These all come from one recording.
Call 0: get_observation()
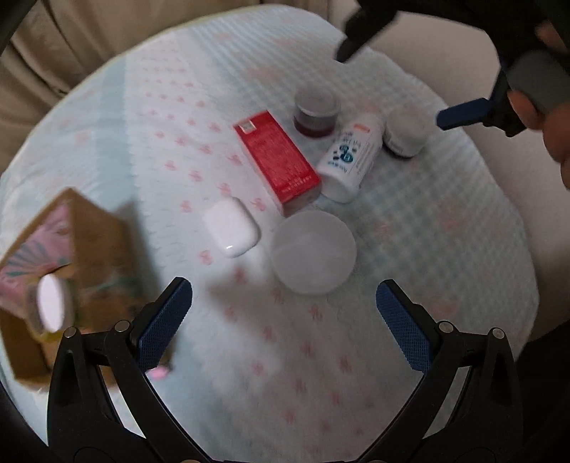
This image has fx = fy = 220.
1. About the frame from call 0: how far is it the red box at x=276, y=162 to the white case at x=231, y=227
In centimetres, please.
Around 7.7 cm, point to point.
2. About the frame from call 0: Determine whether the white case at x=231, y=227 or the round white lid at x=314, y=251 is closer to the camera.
The round white lid is nearer the lens.
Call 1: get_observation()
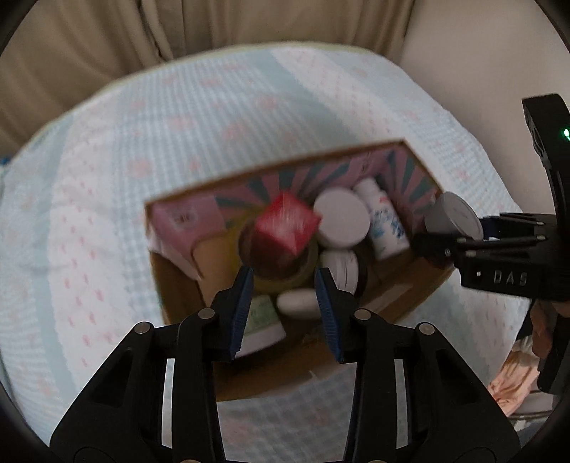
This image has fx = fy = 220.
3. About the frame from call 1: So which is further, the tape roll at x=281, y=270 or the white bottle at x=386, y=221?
The white bottle sits farther back.
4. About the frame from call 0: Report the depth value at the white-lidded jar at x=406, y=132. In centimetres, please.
The white-lidded jar at x=406, y=132 sits about 21.8 cm away.
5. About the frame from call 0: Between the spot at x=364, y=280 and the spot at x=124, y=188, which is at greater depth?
The spot at x=124, y=188, it's more distant.
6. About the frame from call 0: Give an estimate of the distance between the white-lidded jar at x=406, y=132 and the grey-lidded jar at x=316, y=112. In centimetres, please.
About 11.2 cm, straight-line.
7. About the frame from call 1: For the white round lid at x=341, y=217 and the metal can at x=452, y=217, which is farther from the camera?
The white round lid is more distant.
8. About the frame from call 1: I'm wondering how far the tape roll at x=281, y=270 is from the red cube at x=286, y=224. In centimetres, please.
My estimate is 5.5 cm.
